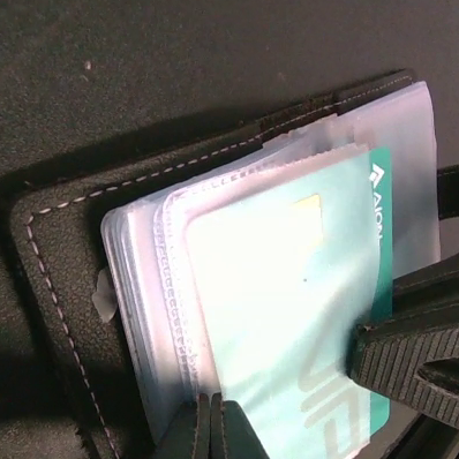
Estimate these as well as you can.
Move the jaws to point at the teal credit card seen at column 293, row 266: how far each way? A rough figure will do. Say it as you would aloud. Right two centimetres and up three centimetres
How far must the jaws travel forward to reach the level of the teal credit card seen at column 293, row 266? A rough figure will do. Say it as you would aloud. Two centimetres
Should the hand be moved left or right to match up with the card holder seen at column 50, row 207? Left
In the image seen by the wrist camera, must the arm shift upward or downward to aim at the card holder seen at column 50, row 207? Up
